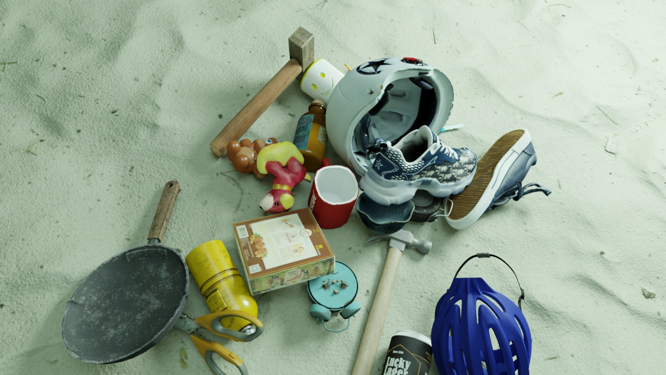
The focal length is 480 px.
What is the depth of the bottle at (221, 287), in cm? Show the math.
Endpoints: (198, 246), (249, 334)
True size ≈ 16.7 cm
Size in the image = √((249 - 198)² + (334 - 246)²) = 102 px
Distance = focal length · true size / size in the image = 480 · 16.7 / 102 = 78.6 cm
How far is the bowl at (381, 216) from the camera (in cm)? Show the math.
Endpoints: (356, 207), (411, 216)
True size ≈ 10.5 cm
Size in the image = √((411 - 356)² + (216 - 207)²) = 56 px
Distance = focal length · true size / size in the image = 480 · 10.5 / 56 = 90.0 cm
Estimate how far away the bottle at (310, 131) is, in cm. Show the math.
Endpoints: (317, 99), (307, 171)
True size ≈ 14.8 cm
Size in the image = √((317 - 307)² + (171 - 99)²) = 73 px
Distance = focal length · true size / size in the image = 480 · 14.8 / 73 = 97.3 cm
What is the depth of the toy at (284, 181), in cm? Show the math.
Endpoints: (283, 141), (283, 212)
True size ≈ 13.3 cm
Size in the image = 212 - 141 = 71 px
Distance = focal length · true size / size in the image = 480 · 13.3 / 71 = 89.9 cm
